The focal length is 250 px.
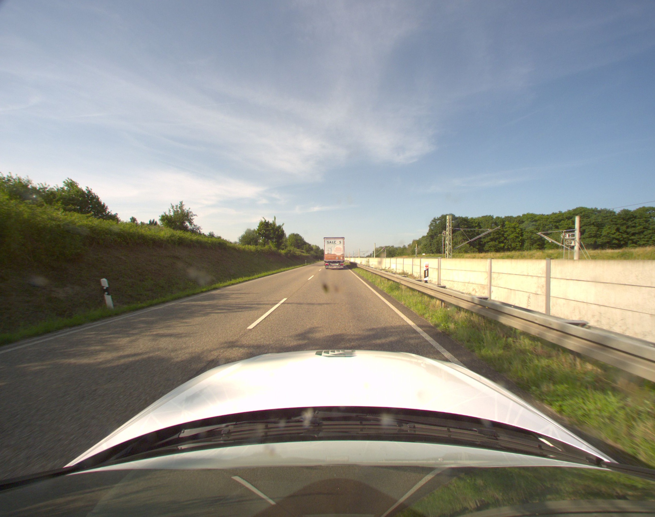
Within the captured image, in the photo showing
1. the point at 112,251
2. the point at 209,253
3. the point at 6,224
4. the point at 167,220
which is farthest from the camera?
the point at 167,220

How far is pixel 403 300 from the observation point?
26.7 ft

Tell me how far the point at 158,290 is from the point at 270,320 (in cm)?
911

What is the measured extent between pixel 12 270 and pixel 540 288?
75.7ft

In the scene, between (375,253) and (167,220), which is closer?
(167,220)

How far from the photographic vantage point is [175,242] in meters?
19.0

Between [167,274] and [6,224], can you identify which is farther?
[167,274]

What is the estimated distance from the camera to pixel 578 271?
11806 millimetres

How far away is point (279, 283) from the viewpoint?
47.8ft

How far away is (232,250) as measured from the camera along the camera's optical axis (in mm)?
28580

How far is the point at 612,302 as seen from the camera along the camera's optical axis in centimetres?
1037

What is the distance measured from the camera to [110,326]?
5.60 meters

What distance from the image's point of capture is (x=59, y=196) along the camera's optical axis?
83.3 feet

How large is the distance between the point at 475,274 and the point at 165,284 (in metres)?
21.4

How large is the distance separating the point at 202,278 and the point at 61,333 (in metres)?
12.0

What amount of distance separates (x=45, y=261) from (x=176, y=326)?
8196mm

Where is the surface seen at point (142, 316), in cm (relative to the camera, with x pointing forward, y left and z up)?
(649, 502, -156)

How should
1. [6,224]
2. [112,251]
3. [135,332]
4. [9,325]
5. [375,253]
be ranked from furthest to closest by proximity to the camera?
[375,253] → [112,251] → [6,224] → [9,325] → [135,332]

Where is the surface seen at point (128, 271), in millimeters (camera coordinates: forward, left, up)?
(11730, 9745, -698)

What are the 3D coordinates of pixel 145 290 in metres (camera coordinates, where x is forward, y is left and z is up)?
(11.34, 8.64, -1.51)

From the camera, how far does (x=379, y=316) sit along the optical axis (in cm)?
631

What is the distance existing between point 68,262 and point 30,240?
4.90 feet

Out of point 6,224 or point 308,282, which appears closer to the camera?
point 6,224
